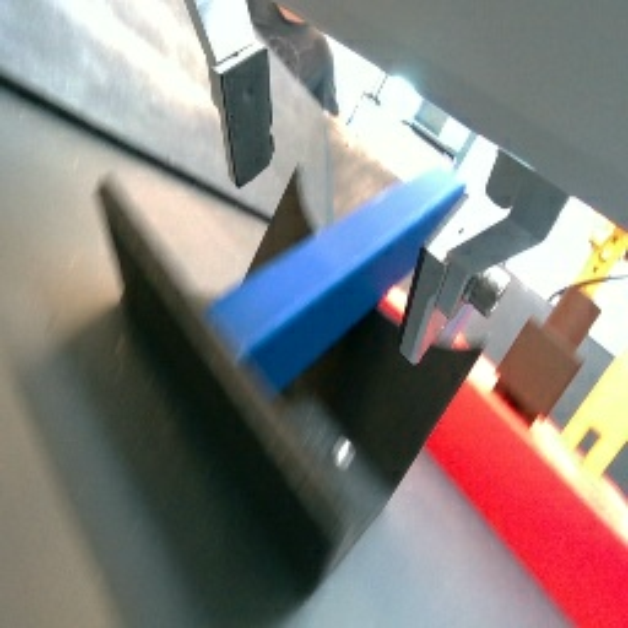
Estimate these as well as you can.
- does the spot at pixel (403, 222) sit further than 10 inches away from the lens
- no
- How far into the scene is the spot at pixel (185, 271), counting from the camera? Roughly is fine.
- 9 inches
- Which of the spot at pixel (45, 138) and the spot at pixel (366, 472) is at the greater distance from the camera?
- the spot at pixel (45, 138)
- Looking at this photo, is the spot at pixel (190, 572) or the spot at pixel (369, 109) farther from where the picture was taken?
- the spot at pixel (369, 109)
- In this picture, how far from the camera is the spot at pixel (47, 121)? Roughly is fine.
- 10 inches
